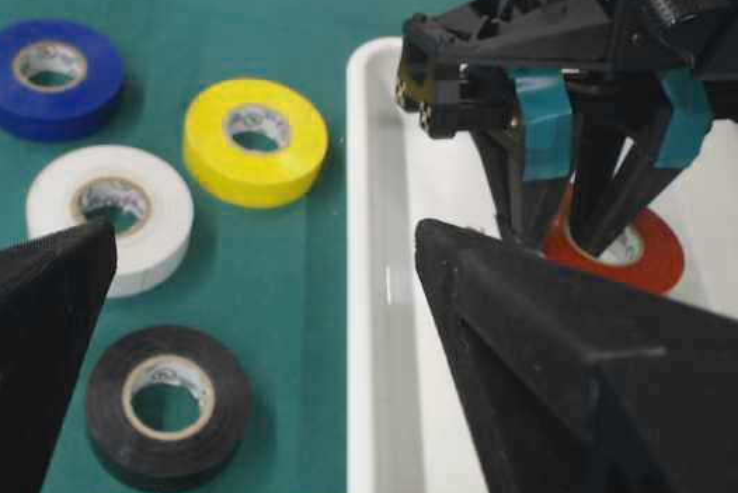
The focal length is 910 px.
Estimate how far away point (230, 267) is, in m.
0.425
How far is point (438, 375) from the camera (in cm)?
40.8
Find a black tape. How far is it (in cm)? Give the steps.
Location: (146, 462)
Opposite edges: (169, 326), (169, 492)
Size in the image = 492 − 326 = 166 px
Physical size ≈ 6.8 cm
Depth = focal length × physical size ÷ size in the image = 910 × 6.8 ÷ 166 = 37.3 cm
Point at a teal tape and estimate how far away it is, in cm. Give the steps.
Location: (543, 97)
Opposite edges: (539, 70), (551, 177)
Size in the image = √((551 − 539)² + (177 − 70)²) = 108 px
Physical size ≈ 4.1 cm
Depth = focal length × physical size ÷ size in the image = 910 × 4.1 ÷ 108 = 34.5 cm
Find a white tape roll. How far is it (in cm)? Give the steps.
Location: (90, 179)
Opposite edges: (51, 164), (180, 261)
Size in the image = √((180 − 51)² + (261 − 164)²) = 161 px
Physical size ≈ 7.6 cm
Depth = focal length × physical size ÷ size in the image = 910 × 7.6 ÷ 161 = 43.0 cm
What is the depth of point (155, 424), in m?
0.368
